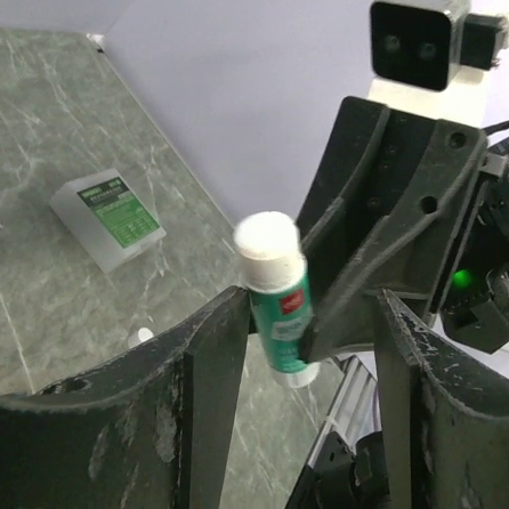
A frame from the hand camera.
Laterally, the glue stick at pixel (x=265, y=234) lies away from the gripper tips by 1.2 centimetres to the left.
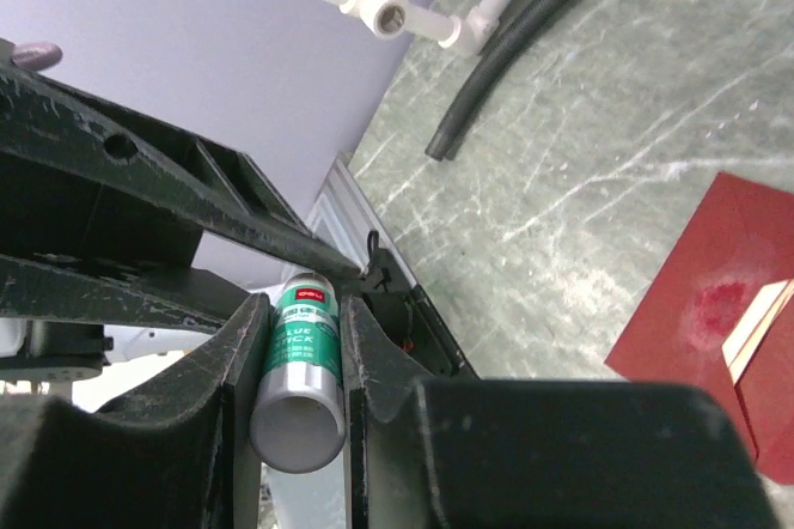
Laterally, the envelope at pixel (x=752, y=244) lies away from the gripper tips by 28.4 centimetres to the right.
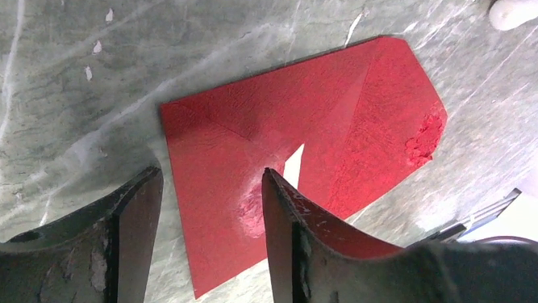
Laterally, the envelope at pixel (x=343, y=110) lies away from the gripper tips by 7.0 centimetres to the right.
